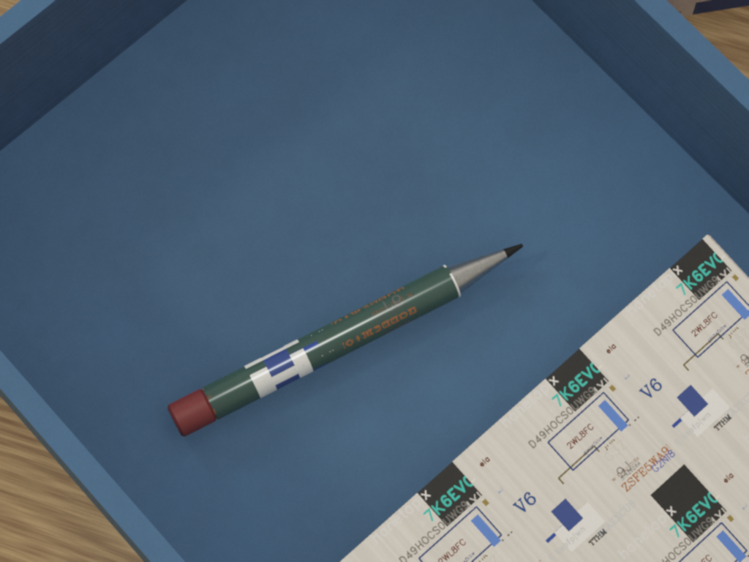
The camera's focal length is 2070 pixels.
What is the distance between the marker @ (330, 342) and point (475, 269), measured point to point? Approx. 6.0 centimeters.
What is the distance between point (243, 208) and point (213, 89), measured point to point? Approx. 5.0 centimeters.
What is the distance between point (139, 136) and point (622, 349), measured point to point? Approx. 21.7 centimeters.
